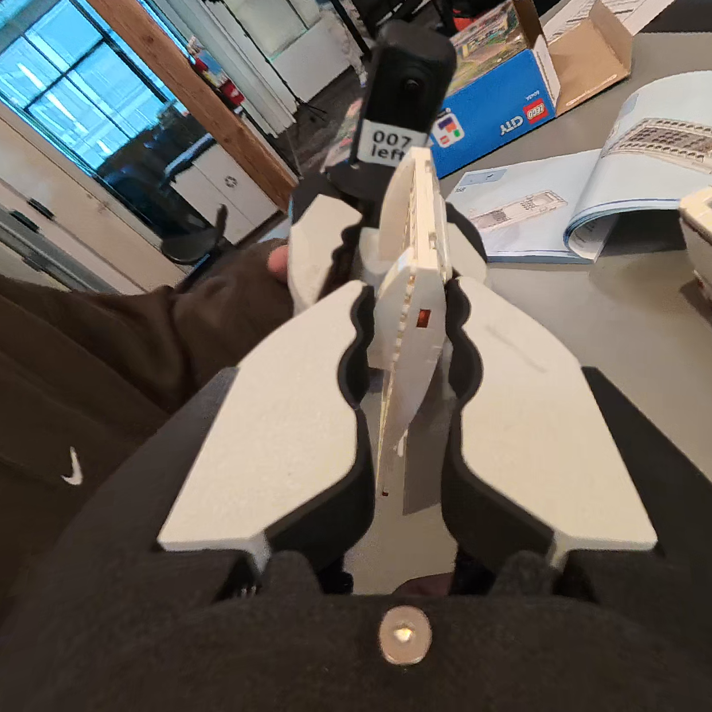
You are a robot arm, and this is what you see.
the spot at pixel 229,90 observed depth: 2.72 metres.
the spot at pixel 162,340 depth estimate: 0.40 metres.
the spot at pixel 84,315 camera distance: 0.38 metres.
